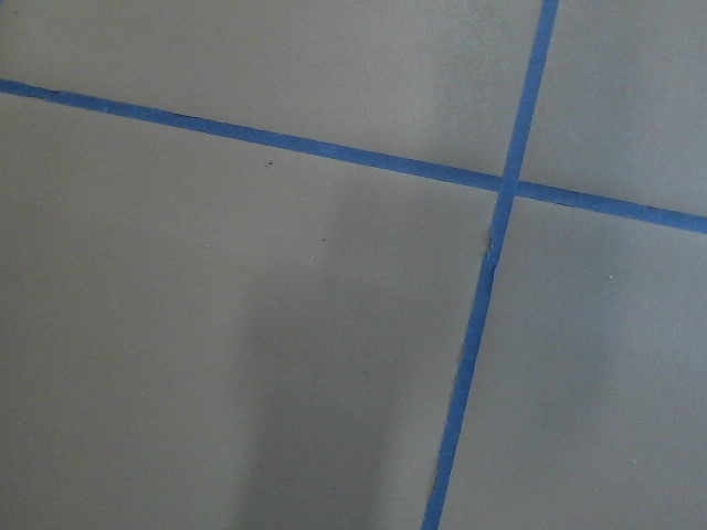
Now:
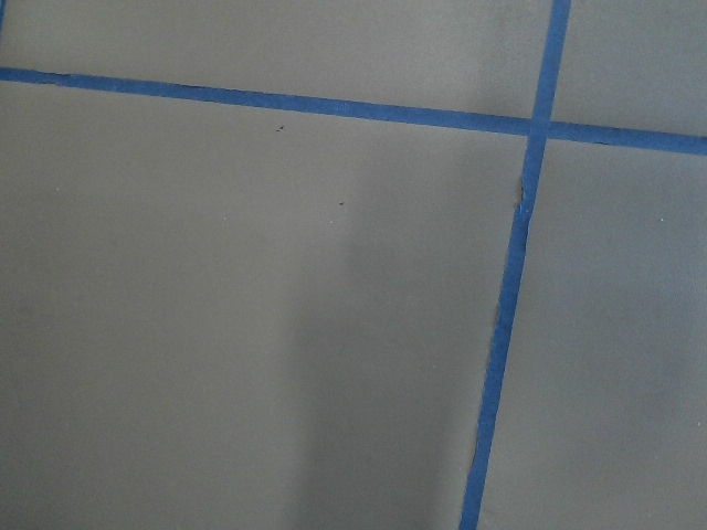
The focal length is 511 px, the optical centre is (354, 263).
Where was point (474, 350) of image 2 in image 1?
[439, 385]
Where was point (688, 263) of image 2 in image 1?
[631, 316]
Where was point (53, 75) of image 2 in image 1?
[42, 90]
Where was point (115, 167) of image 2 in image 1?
[100, 186]
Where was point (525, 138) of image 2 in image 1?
[495, 194]
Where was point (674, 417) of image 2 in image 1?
[613, 454]
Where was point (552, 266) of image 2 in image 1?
[514, 312]
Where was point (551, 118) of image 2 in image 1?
[519, 178]
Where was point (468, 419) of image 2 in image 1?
[430, 449]
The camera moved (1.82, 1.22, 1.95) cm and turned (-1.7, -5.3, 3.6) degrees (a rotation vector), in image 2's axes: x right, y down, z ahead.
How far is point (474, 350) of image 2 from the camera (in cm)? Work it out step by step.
In image 1: (439, 385)
Lens distortion: small
Corrected for the turn = (439, 385) rotated by (1.7, 5.3, -3.6) degrees = (495, 364)
Shift in x = 495 - 474 = 21 px
Pixels from centre = 495 - 354 = 141 px
Depth = (focal length × move right - pixels from centre × move ahead) / shift = (511 × 1.82 - 141 × 1.95) / 21 = (930.02 - 274.95) / 21 = 655.07 / 21 = 31.2 cm
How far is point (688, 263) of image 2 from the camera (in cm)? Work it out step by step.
In image 1: (631, 316)
Lens distortion: small
Corrected for the turn = (631, 316) rotated by (1.7, 5.3, -3.6) degrees = (697, 283)
Shift in y = 283 - 263 = 20 px
Pixels from centre = 283 - 263 = 20 px
Depth = (focal length × move down - pixels from centre × move ahead) / shift = (511 × 1.22 - 20 × 1.95) / 20 = (623.42 - 39) / 20 = 584.42 / 20 = 29.2 cm
